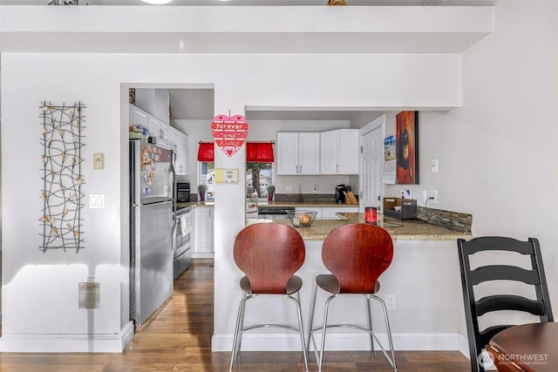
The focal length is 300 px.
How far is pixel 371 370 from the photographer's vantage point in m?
2.04

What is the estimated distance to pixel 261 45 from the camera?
2139 mm

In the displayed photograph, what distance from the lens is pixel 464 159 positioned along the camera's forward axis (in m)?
2.21

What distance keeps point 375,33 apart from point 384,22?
0.09 metres

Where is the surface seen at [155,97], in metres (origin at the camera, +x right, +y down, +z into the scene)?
(-1.57, -1.13, 3.86)

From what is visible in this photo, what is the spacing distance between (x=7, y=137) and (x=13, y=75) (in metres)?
0.46

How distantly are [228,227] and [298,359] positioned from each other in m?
1.07

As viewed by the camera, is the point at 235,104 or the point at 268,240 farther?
the point at 235,104

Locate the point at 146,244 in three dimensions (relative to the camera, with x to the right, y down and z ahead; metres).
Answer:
(-1.18, 0.52, 2.69)

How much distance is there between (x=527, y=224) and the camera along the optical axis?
170 centimetres

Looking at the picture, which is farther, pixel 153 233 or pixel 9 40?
pixel 153 233

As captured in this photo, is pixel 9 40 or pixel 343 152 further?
pixel 343 152

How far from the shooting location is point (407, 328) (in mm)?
2311

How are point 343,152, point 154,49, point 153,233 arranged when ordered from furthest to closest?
point 343,152 → point 153,233 → point 154,49

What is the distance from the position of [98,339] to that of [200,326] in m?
0.78

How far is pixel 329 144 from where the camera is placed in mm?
4934

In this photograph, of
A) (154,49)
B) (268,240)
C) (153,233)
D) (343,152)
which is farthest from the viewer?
(343,152)

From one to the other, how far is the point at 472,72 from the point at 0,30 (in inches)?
124

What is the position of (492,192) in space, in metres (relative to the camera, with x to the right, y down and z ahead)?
(1.38, 0.05, 1.96)

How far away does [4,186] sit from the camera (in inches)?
90.0

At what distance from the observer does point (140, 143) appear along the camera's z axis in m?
2.56

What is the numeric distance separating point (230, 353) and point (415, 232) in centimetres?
161

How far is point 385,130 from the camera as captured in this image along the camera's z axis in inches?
141
